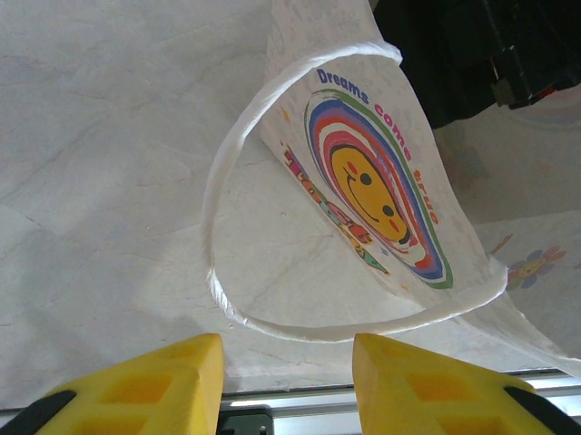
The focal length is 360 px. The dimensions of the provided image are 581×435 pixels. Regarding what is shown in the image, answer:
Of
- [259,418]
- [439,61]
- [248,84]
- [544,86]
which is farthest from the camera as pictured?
[248,84]

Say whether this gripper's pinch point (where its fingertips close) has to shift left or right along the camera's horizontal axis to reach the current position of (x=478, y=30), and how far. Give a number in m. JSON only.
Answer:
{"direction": "right", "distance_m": 0.065}

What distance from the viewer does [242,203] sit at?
0.37m

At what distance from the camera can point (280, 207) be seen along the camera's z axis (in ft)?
1.21

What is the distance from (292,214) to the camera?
0.37 m

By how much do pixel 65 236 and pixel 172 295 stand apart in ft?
0.40

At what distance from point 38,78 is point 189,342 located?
0.41 m

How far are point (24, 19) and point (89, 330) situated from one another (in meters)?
0.33

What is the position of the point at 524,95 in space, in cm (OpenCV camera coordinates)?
(8.2, -4.2, 12.0)

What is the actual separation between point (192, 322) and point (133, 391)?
297 millimetres

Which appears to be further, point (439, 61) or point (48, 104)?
point (48, 104)

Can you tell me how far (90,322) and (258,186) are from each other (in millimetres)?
214

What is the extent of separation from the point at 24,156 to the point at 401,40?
0.38m

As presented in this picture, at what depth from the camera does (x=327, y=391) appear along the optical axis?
1.160ft

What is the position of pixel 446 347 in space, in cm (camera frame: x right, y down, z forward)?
(16.5, 13.2, 36.3)

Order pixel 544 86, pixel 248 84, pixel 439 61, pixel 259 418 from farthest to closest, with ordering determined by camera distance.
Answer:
pixel 248 84
pixel 259 418
pixel 439 61
pixel 544 86

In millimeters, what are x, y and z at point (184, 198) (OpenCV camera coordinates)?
(-103, -20, 364)

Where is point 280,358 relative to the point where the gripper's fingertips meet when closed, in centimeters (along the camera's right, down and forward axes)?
(-0.5, 10.4, 26.2)

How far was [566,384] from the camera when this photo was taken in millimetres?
365

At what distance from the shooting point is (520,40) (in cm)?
11.6

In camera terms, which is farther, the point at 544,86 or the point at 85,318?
the point at 85,318

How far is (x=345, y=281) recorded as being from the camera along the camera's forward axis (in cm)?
36.5

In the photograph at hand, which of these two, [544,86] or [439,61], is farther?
[439,61]

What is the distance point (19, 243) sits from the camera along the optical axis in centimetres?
35.1

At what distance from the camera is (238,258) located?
36.1cm

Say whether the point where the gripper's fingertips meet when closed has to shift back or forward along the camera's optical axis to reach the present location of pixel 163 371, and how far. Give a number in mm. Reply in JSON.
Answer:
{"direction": "back", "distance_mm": 22}

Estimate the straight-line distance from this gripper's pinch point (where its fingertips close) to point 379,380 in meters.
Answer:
0.03
